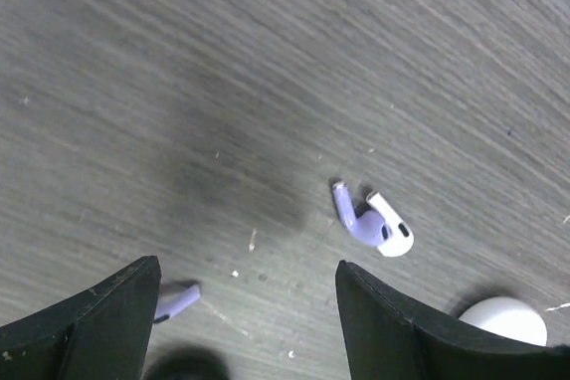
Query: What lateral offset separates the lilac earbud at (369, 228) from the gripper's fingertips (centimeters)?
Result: Right 5.2cm.
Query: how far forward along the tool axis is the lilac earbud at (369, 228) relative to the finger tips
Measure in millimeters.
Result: 20mm.
